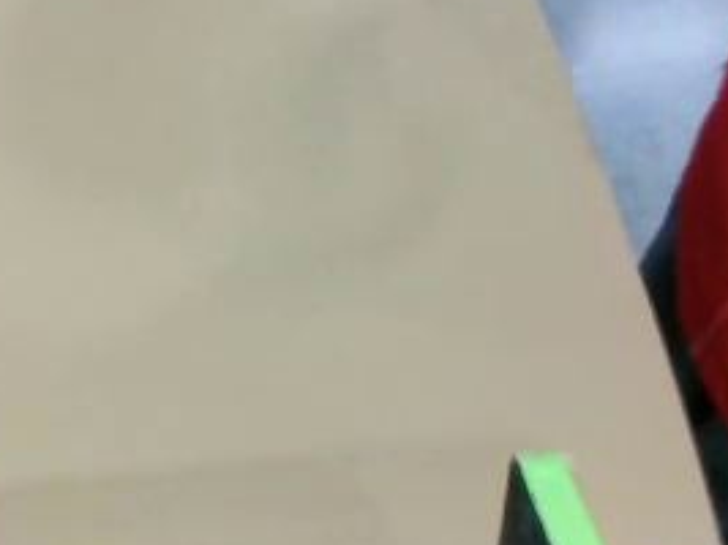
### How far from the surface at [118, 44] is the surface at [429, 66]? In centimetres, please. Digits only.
20.0

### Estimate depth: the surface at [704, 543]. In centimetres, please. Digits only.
48.6

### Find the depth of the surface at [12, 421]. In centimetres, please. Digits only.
49.2

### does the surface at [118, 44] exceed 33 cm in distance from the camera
Yes

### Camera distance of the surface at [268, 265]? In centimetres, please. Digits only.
54.6

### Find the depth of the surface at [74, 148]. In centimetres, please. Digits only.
57.5

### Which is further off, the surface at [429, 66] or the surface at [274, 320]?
surface at [429, 66]

